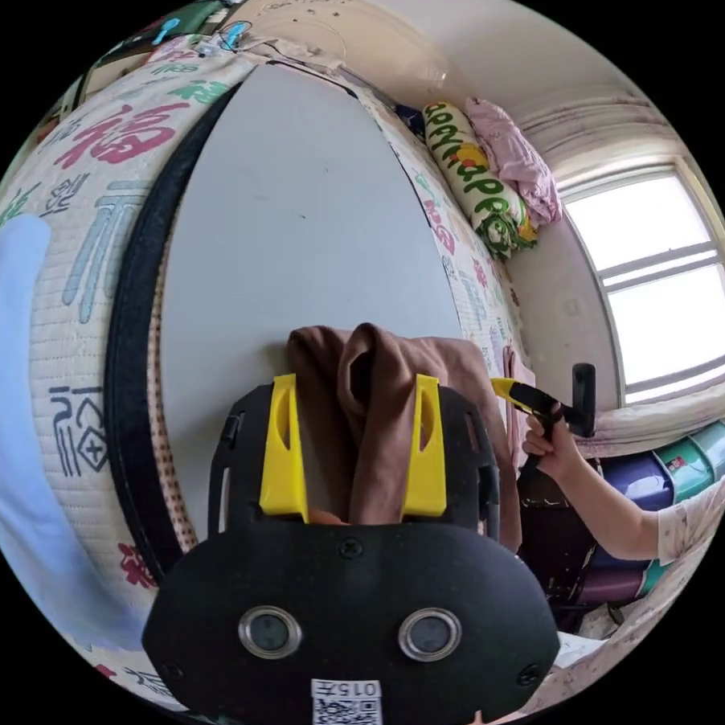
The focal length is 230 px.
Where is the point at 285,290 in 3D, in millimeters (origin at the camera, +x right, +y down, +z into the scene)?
(-74, -70, 207)

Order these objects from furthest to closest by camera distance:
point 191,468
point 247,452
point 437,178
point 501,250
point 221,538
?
1. point 501,250
2. point 437,178
3. point 191,468
4. point 247,452
5. point 221,538

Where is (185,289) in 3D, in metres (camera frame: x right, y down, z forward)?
(-0.142, -0.060, 0.144)

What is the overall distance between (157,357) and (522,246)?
156.9 centimetres

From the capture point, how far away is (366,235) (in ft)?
1.028

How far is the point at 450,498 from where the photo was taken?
61mm

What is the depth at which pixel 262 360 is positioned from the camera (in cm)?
17.8

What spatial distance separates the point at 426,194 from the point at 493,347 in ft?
1.714

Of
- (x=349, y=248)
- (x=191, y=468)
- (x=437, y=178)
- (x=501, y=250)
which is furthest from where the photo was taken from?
(x=501, y=250)

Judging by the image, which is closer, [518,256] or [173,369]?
[173,369]

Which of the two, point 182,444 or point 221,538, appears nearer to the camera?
point 221,538

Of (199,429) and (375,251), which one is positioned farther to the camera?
(375,251)

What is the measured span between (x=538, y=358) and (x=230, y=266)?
58.57 inches

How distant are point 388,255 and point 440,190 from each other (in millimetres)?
680

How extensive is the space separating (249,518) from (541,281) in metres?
1.577

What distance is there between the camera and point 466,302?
1.774 feet

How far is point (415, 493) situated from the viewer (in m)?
0.063

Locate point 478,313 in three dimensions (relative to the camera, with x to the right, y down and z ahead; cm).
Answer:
(32.9, -13.9, 58.8)

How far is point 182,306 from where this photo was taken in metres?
0.141

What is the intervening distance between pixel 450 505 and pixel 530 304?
1.506 meters

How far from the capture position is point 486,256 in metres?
0.924

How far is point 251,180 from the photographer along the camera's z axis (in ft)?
0.650

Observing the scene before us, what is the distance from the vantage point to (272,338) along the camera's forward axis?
0.189m
